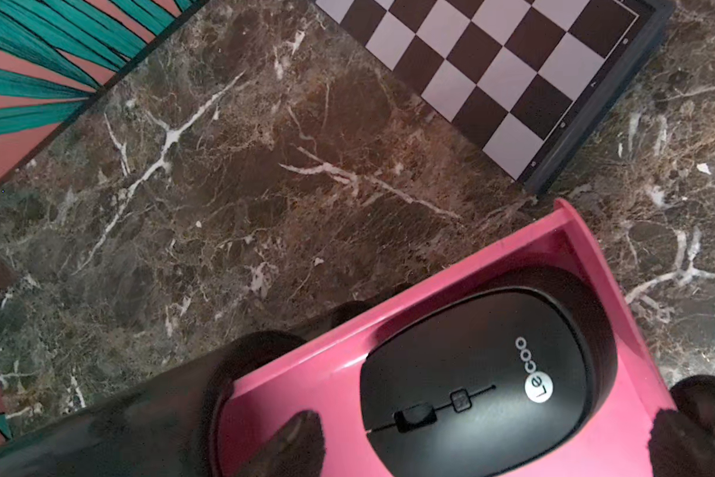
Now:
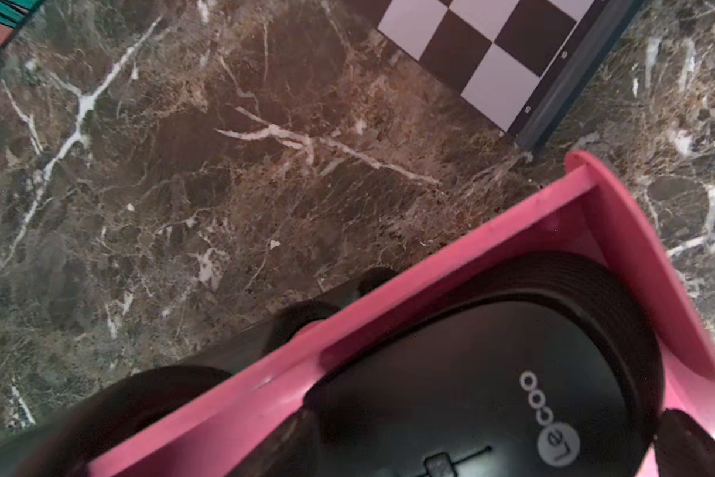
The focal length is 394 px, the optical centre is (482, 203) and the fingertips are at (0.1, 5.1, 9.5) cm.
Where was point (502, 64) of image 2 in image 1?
[515, 128]
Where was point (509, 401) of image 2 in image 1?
[507, 356]
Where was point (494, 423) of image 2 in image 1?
[497, 370]
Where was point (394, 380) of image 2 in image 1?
[431, 342]
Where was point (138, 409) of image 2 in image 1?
[254, 356]
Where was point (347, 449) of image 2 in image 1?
[395, 390]
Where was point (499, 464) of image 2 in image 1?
[500, 397]
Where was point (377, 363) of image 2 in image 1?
[418, 330]
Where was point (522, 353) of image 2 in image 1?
[517, 325]
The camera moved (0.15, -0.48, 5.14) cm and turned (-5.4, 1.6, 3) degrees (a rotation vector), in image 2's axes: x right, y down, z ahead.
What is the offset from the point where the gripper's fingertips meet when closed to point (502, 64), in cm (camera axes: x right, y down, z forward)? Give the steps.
Match in image 1: (515, 128)
Lens distortion: small, but non-square pixels can throw off triangulation
Estimated depth ≈ 18.4 cm
Right of the camera ≈ 1.0 cm
Down from the camera ≈ -6.1 cm
Offset = (right, down, depth) − fingertips = (1.0, -6.1, 18.4) − (0.1, 5.1, 9.5) = (0.9, -11.2, 8.9) cm
Would closing now pinch that exact spot? no
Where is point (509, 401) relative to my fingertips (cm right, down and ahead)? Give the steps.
Match in image 1: (507, 356)
Lens distortion: small
Without the rotation = (507, 356) rotated by (5.4, -1.6, -3) degrees = (502, 313)
Shift in y = 313 − 401 = -88 px
Pixels from centre = 313 − 203 = 110 px
Depth = (focal length × move down − pixels from centre × move ahead) ÷ shift = (394 × (-0.48) − 110 × 5.14) ÷ (-88) = (-189.12 − 565.4) ÷ (-88) = -754.52 ÷ (-88) = 8.6 cm
Right of the camera ≈ 0.6 cm
Down from the camera ≈ 4.0 cm
Offset = (right, down, depth) − fingertips = (0.6, 4.0, 8.6) − (0.1, 5.1, 9.5) = (0.5, -1.1, -0.9) cm
Would closing now pinch that exact spot? maybe
